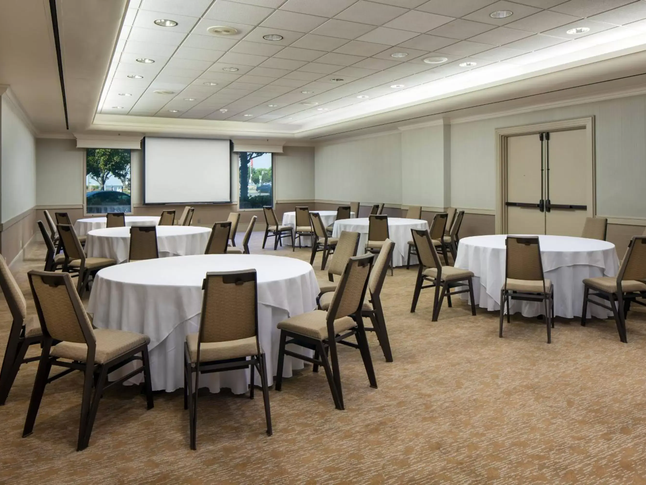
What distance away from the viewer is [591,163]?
25.9ft

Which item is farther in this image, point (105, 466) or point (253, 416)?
point (253, 416)

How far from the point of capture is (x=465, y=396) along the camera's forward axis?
341cm

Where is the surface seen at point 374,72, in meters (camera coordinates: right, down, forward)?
(0.78, -2.57, 8.07)

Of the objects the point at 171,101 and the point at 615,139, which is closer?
the point at 615,139

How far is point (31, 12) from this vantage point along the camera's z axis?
4210 millimetres

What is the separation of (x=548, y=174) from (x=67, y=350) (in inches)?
317

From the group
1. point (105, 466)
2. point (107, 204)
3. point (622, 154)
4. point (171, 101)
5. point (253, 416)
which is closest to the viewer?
point (105, 466)

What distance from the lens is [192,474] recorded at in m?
2.51

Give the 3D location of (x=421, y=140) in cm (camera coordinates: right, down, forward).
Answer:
(213, -221, 1151)

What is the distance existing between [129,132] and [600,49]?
10.9 metres

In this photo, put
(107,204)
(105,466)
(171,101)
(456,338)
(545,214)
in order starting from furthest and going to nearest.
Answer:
(107,204)
(171,101)
(545,214)
(456,338)
(105,466)

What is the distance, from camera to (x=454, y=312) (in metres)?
5.71

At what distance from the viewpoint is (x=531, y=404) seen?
3.25 m

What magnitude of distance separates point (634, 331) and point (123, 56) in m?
6.75

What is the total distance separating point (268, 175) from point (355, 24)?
11047mm

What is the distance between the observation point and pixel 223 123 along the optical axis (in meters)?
14.1

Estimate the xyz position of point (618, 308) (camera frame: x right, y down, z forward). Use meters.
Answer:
(2.61, 0.58, 4.63)

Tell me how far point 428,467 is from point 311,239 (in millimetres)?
9586

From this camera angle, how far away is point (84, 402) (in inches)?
110

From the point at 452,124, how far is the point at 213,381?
873cm

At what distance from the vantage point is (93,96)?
802 centimetres

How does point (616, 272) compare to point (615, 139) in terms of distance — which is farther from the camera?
point (615, 139)
